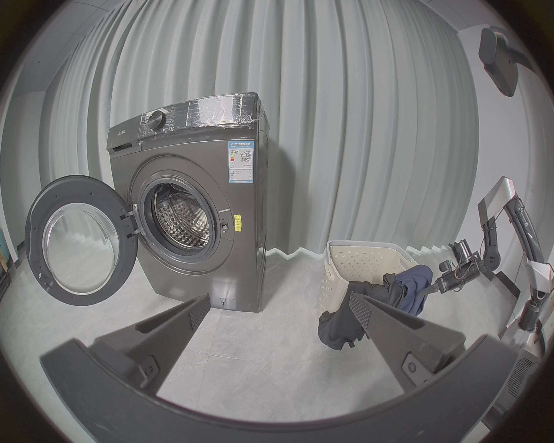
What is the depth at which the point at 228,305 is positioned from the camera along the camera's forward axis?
2.032ft

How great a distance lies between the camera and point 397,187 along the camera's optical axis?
35.22 inches

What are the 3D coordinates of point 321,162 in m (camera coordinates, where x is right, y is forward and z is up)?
(0.279, 0.888, 0.369)

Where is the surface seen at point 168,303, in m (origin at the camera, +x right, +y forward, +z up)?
(-0.572, 0.618, -0.437)

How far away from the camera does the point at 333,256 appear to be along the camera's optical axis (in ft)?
2.121

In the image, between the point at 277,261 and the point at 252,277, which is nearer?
the point at 252,277

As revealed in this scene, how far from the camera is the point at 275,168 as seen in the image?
2.873 feet

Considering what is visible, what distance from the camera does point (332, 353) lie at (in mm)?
464

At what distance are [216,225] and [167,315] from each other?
1.381ft

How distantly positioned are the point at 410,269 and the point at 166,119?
3.230 ft

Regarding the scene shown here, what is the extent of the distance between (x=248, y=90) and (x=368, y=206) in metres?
1.105

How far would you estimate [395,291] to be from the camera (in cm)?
37.5

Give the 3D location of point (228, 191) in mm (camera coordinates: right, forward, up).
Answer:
(-135, 405, 82)

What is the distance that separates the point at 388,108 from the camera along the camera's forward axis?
2.256 ft

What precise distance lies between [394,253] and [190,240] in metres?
0.969

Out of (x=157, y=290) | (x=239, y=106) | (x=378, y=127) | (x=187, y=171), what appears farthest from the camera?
(x=378, y=127)

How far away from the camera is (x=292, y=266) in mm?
984

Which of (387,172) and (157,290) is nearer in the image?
(157,290)

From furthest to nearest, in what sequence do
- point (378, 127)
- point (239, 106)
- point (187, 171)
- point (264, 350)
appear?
point (378, 127) → point (264, 350) → point (187, 171) → point (239, 106)

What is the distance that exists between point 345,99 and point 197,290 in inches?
51.34

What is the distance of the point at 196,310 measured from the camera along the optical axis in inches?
3.16

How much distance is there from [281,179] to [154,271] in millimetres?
860

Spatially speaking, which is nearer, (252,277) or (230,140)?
(230,140)
